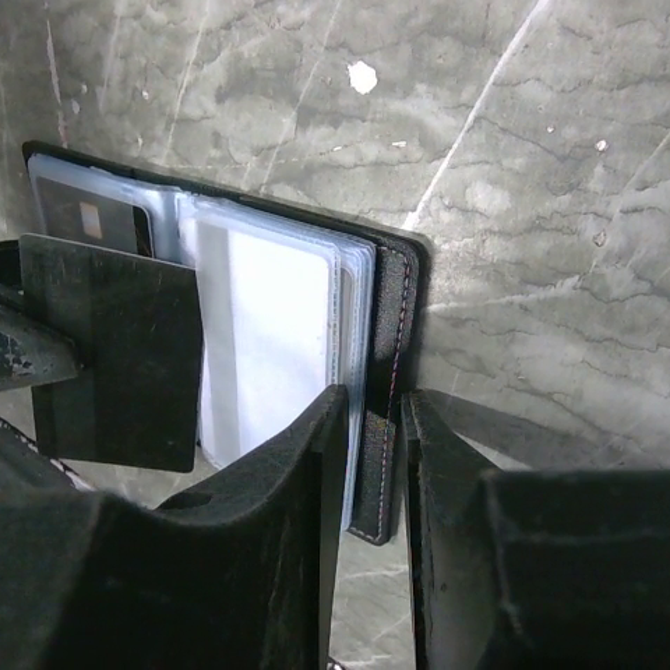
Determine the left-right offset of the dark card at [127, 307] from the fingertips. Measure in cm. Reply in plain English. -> The lateral offset of the dark card at [127, 307] from the gripper fingertips is 8.0cm left.
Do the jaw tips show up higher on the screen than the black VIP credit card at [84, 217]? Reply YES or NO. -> NO.
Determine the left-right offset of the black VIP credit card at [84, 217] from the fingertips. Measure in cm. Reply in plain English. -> The lateral offset of the black VIP credit card at [84, 217] from the gripper fingertips is 10.1cm left.
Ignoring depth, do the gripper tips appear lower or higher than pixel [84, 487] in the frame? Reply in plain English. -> In the frame, the gripper tips appear higher than pixel [84, 487].
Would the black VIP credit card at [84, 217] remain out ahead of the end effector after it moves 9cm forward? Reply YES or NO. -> NO
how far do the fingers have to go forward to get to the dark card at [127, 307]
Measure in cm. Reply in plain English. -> Projected onto the approach axis, the distance from the fingertips to the dark card at [127, 307] comes to 3.0cm.
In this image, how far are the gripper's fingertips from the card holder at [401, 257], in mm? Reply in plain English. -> The separation between the fingertips and the card holder at [401, 257] measures 39mm.
